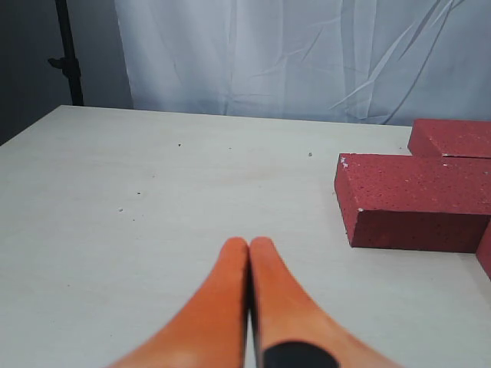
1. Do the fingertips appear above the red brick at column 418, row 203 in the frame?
no
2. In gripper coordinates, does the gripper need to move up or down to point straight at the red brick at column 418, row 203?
down
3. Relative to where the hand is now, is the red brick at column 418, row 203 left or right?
right
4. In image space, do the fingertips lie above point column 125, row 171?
no
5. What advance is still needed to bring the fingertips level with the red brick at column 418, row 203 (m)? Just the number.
0.25
